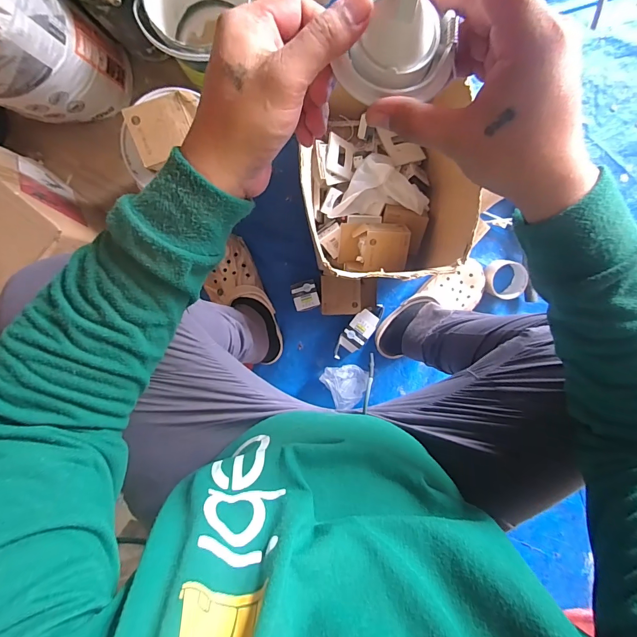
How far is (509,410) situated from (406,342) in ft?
1.06

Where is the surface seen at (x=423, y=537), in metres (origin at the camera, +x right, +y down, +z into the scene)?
(0.080, 0.165, 0.278)

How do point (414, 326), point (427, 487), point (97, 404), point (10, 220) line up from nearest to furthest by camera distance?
1. point (97, 404)
2. point (427, 487)
3. point (10, 220)
4. point (414, 326)

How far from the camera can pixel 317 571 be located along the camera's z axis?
257mm

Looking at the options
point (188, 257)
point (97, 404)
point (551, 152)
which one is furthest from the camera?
point (97, 404)

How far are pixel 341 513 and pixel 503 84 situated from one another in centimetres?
33.6

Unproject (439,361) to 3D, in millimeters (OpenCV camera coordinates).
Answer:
(206, 71, 605)

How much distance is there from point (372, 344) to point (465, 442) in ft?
1.35

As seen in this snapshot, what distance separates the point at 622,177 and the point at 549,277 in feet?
2.78

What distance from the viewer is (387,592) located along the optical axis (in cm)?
24.3

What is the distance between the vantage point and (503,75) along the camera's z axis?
18.9 centimetres

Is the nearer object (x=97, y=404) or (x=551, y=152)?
(x=551, y=152)

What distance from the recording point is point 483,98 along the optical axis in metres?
0.20

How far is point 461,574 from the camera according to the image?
246mm

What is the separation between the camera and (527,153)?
0.20 meters

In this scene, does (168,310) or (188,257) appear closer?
(188,257)

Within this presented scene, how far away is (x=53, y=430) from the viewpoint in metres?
0.25

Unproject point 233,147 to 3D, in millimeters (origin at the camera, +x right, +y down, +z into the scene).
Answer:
(-50, -101, 212)

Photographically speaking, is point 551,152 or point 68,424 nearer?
point 551,152

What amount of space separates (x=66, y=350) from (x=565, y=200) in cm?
33.3

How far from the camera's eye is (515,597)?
21.8 centimetres

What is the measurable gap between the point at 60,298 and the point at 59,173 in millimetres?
712

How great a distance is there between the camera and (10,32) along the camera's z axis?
48.9cm
